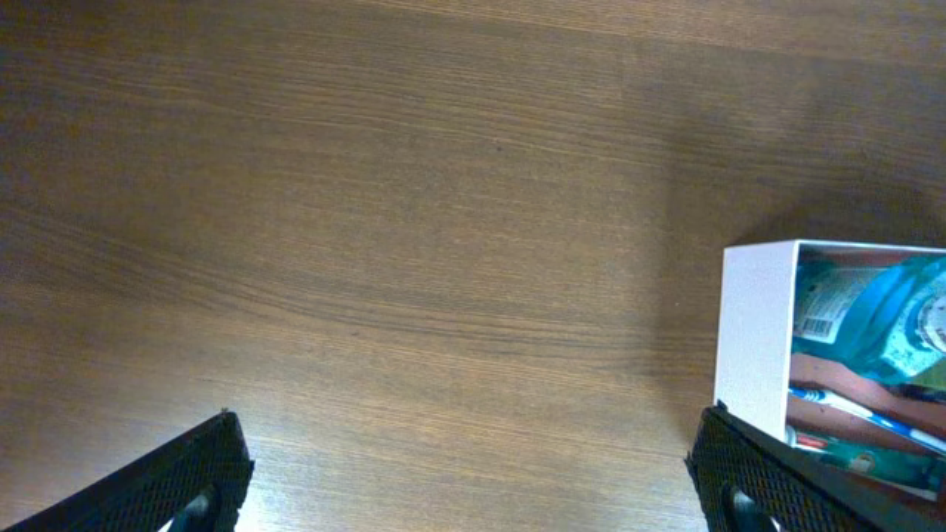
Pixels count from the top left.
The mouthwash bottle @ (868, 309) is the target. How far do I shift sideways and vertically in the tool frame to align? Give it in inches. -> Right by 8.9 in / down by 2.7 in.
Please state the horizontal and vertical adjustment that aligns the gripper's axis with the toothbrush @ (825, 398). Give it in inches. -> Right by 10.9 in / down by 7.3 in.
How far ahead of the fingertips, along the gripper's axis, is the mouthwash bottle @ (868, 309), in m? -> Around 0.165 m.
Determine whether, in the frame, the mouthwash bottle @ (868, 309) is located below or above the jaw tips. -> Above.
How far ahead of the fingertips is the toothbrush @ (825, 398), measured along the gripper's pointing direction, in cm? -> Around 22.0 cm.
